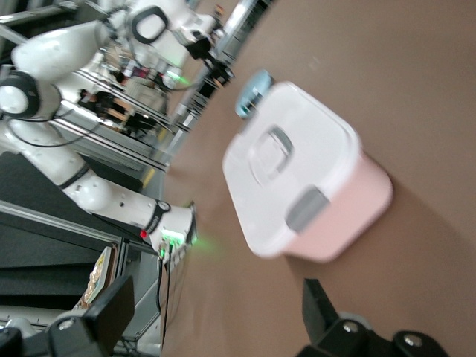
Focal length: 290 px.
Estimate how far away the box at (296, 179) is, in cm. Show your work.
Actual size ~ 23.6 cm
Edge pixels: (243, 234), (350, 126)
Size in the image = sqrt((350 - 243)**2 + (234 - 126)**2) = 152 px
Depth = focal length * actual size / size in the image = 290 * 23.6 / 152 = 45.0 cm
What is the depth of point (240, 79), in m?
1.262
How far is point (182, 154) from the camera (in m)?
1.511
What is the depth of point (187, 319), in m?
0.805
